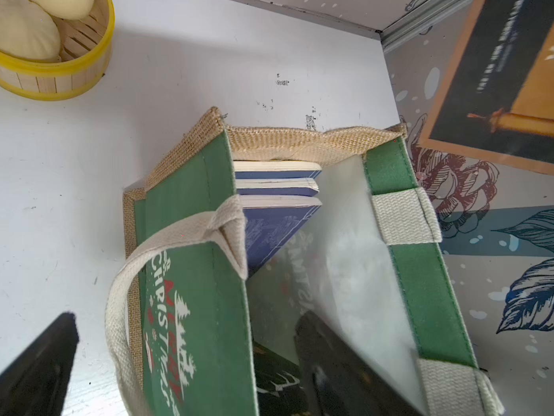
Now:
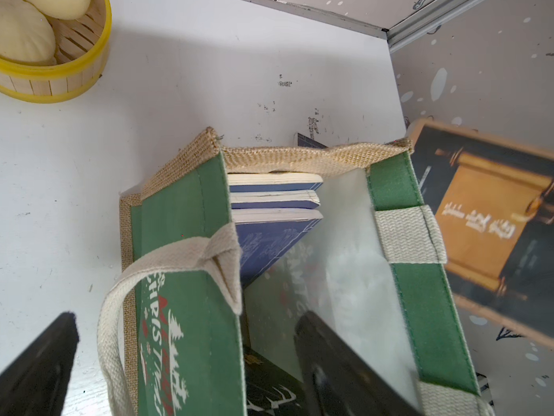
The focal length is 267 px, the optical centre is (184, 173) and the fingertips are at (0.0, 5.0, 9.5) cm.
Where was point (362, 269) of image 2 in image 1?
[361, 253]
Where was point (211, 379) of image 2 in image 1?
[218, 347]
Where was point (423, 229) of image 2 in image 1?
[419, 210]
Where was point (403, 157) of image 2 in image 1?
[397, 142]
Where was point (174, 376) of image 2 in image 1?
[181, 354]
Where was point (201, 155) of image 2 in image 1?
[206, 135]
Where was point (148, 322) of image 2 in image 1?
[153, 309]
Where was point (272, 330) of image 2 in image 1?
[274, 321]
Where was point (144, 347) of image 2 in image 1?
[149, 335]
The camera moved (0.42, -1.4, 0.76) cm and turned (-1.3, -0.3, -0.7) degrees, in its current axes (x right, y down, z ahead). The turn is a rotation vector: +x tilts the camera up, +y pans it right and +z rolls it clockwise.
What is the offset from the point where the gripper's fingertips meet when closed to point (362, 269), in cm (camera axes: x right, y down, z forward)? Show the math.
In image 1: (361, 253)
Lens distortion: small
Without the rotation = (361, 253) rotated by (1.3, 0.3, 0.7) degrees = (361, 249)
Shift in y = 249 - 269 = -20 px
Pixels from centre = 249 - 173 = 76 px
Depth = (focal length * move down - pixels from centre * move ahead) / shift = (267 * (-1.4) - 76 * 0.76) / (-20) = (-373.8 - 57.76) / (-20) = -431.56 / (-20) = 21.6 cm
Right of the camera ≈ 14.4 cm
Down from the camera ≈ 7.3 cm
Offset = (right, down, depth) - fingertips = (14.4, 7.3, 21.6) - (0.0, 5.0, 9.5) = (14.4, 2.3, 12.1) cm
Is that point where the fingertips would close? no
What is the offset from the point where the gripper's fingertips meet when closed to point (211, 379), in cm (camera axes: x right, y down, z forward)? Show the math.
In image 1: (218, 347)
Lens distortion: small
Without the rotation = (218, 347) rotated by (1.3, 0.3, 0.7) degrees = (217, 339)
Shift in y = 339 - 379 = -40 px
Pixels from centre = 339 - 173 = 166 px
Depth = (focal length * move down - pixels from centre * move ahead) / shift = (267 * (-1.4) - 166 * 0.76) / (-40) = (-373.8 - 126.16) / (-40) = -499.96 / (-40) = 12.5 cm
Right of the camera ≈ 1.2 cm
Down from the camera ≈ 9.0 cm
Offset = (right, down, depth) - fingertips = (1.2, 9.0, 12.5) - (0.0, 5.0, 9.5) = (1.2, 4.0, 3.0) cm
Is that point where the fingertips would close? no
